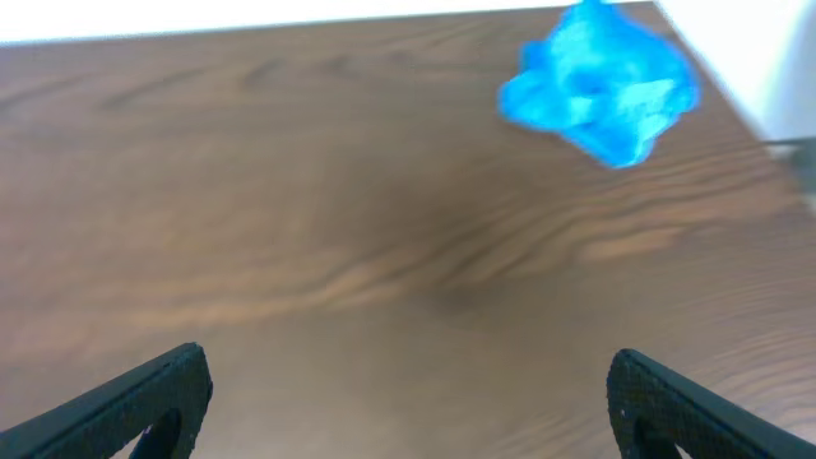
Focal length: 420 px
**Question:** How far away along the pointing direction is the blue cloth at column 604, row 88 from the gripper fingertips?
**Answer:** 13.9 inches.

**Question:** How far laterally do the gripper fingers have to travel to be aligned with the blue cloth?
**Answer:** Right: 7.7 inches.

**Question:** For the tool to point directly at the blue cloth, does it move up or down in the camera picture?
**Answer:** Up.

